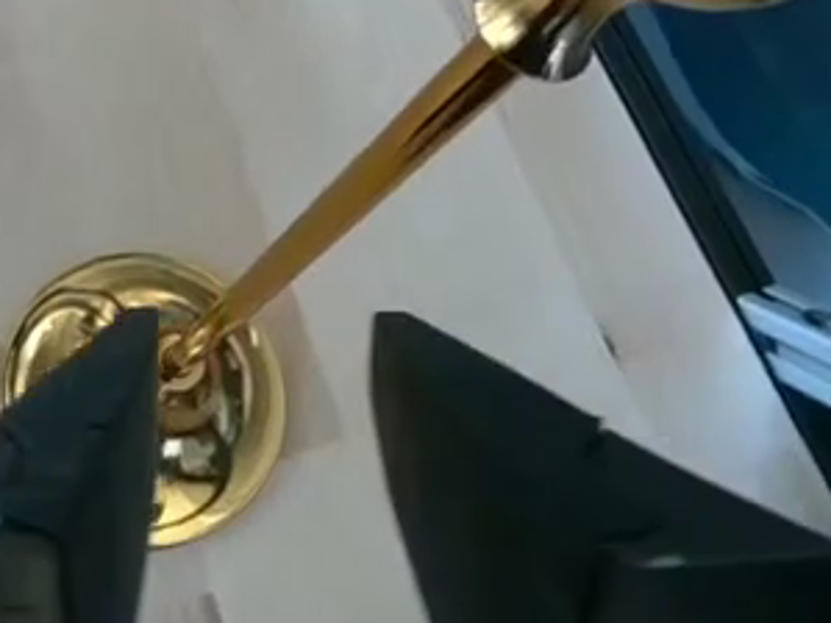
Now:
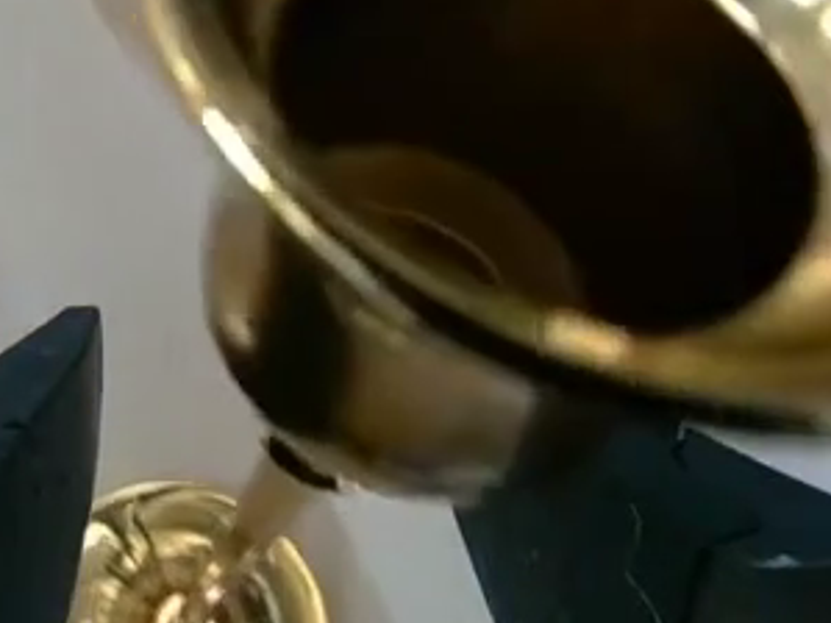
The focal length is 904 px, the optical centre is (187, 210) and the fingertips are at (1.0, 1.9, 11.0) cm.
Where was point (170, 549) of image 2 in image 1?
[138, 303]
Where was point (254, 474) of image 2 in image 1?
[247, 272]
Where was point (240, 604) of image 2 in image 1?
[220, 370]
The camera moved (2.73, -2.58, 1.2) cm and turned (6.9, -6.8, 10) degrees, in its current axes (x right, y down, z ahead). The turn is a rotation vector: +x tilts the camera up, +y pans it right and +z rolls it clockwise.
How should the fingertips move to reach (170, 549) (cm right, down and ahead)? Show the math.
In image 1: (138, 303)
Lens distortion: small
With the camera's turn undone = (138, 303) rotated by (-6.9, 6.8, -10) degrees = (272, 413)
Disparity in y = 413 − 549 = -136 px
Pixels from centre = 413 − 210 = 203 px
Depth = (focal length × move down − pixels from centre × move ahead) ÷ disparity = (904 × (-2.58) − 203 × 1.2) ÷ (-136) = (-2332.32 − 243.6) ÷ (-136) = -2575.92 ÷ (-136) = 18.9 cm
Right of the camera = (x − centre x) × depth ÷ focal length = (170 − 187) × 18.9 ÷ 904 = -0.4 cm
Down from the camera = (y − centre y) × depth ÷ focal length = (549 − 210) × 18.9 ÷ 904 = 7.1 cm
From the fingertips = (right, down, depth) − fingertips = (-0.4, 7.1, 18.9) − (1.0, 1.9, 11.0) = (-1.4, 5.2, 7.9) cm
Would the fingertips close on that exact spot? no
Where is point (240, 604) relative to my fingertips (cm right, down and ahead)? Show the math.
In image 1: (220, 370)
Lens distortion: small
With the camera's turn undone = (220, 370) rotated by (-6.9, 6.8, -10) degrees = (369, 470)
Disparity in y = 470 − 604 = -134 px
Pixels from centre = 470 − 210 = 260 px
Depth = (focal length × move down − pixels from centre × move ahead) ÷ disparity = (904 × (-2.58) − 260 × 1.2) ÷ (-134) = (-2332.32 − 312) ÷ (-134) = -2644.32 ÷ (-134) = 19.7 cm
Right of the camera = (x − centre x) × depth ÷ focal length = (240 − 187) × 19.7 ÷ 904 = 1.2 cm
Down from the camera = (y − centre y) × depth ÷ focal length = (604 − 210) × 19.7 ÷ 904 = 8.6 cm
From the fingertips = (right, down, depth) − fingertips = (1.2, 8.6, 19.7) − (1.0, 1.9, 11.0) = (0.2, 6.7, 8.7) cm
Would the fingertips close on that exact spot? no
